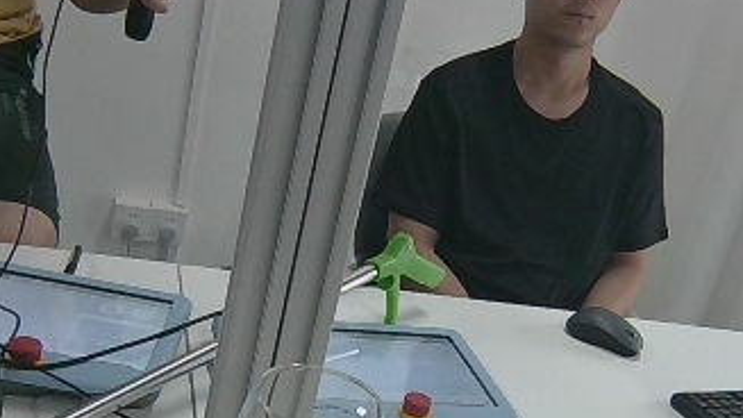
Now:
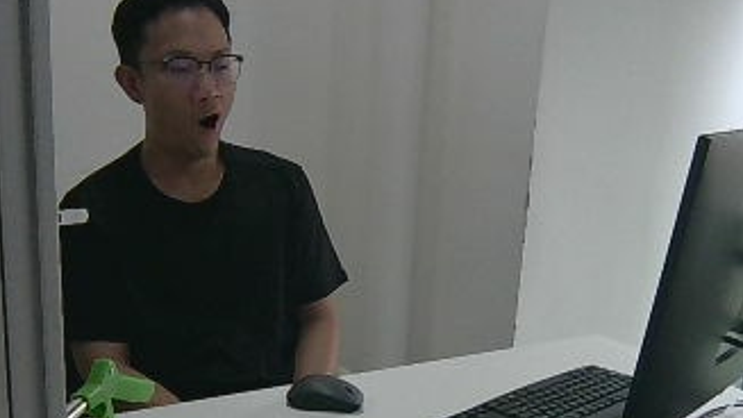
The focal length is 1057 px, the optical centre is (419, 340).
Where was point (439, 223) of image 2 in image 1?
out of view
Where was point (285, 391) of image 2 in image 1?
[567, 316]
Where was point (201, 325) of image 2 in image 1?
[505, 229]
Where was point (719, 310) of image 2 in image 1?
out of view
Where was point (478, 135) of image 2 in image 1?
out of view
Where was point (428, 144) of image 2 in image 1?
out of view
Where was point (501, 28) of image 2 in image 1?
out of view
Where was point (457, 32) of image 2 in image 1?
out of view
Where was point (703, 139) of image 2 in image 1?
out of view
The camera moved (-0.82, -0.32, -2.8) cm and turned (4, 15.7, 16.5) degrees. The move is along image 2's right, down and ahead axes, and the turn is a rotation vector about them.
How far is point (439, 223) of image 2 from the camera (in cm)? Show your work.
In image 1: out of view, so can't triangulate
Estimated depth ≈ 264.4 cm
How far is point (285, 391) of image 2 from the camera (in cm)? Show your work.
In image 1: (567, 316)
Lens distortion: small
With the camera's turn undone = (567, 316) rotated by (-4, -15.7, -16.5) degrees = (277, 390)
Disparity in x = 277 - 285 = -8 px, too small to triangulate
Estimated depth ≈ 154.8 cm
